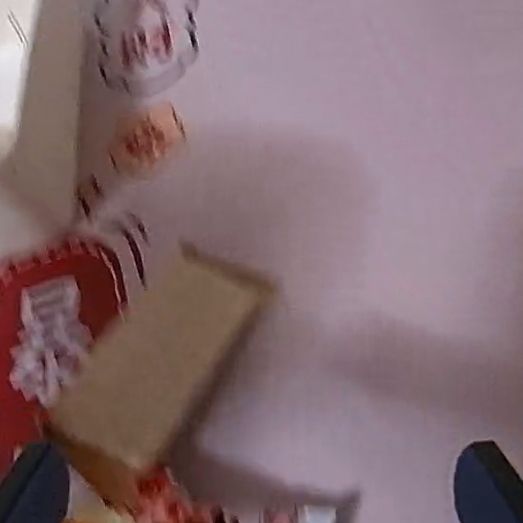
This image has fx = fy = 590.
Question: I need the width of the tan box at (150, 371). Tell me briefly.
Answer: I'd say 5.6 cm.

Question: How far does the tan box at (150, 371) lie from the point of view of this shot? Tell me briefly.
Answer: That's 25.5 cm.

